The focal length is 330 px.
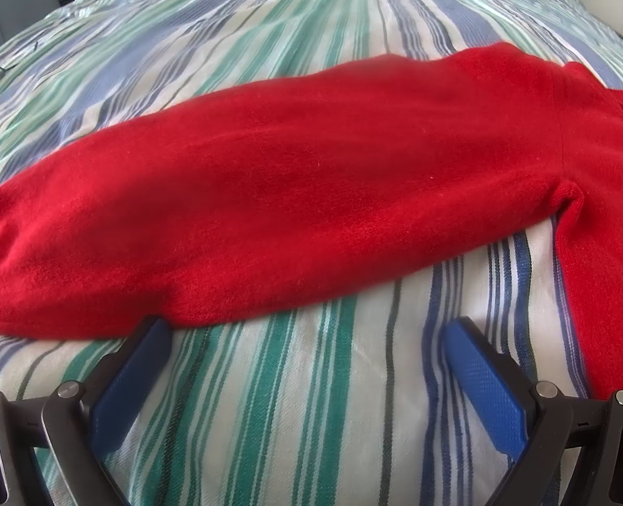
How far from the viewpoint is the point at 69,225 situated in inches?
3.93

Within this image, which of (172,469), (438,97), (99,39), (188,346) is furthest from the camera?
(99,39)

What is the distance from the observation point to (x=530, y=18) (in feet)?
1.049

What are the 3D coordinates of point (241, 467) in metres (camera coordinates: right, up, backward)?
(-0.017, -0.053, -0.066)

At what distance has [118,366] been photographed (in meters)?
0.067

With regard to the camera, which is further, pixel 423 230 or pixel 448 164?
pixel 448 164

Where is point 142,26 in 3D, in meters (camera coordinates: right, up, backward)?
(-0.189, 0.248, -0.260)

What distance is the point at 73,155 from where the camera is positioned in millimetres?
120

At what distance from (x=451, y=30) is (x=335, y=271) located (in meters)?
0.268

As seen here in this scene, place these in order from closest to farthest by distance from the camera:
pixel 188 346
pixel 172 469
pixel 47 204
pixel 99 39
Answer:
pixel 172 469 < pixel 188 346 < pixel 47 204 < pixel 99 39

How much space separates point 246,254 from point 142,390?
0.051 metres

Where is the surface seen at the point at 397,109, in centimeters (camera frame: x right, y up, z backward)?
(4.1, 6.6, -13.8)

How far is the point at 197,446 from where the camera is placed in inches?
2.71

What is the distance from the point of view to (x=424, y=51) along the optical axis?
0.187m

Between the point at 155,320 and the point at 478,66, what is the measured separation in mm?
217

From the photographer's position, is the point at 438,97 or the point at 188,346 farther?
the point at 438,97

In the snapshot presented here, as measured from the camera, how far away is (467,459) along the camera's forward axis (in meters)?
0.066

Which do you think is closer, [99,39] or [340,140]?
[340,140]

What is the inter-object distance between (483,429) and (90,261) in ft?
0.440

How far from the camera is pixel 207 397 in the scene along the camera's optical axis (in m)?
0.077

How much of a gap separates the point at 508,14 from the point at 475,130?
0.391 m

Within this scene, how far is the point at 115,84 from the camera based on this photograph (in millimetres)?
178

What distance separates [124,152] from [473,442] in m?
0.161
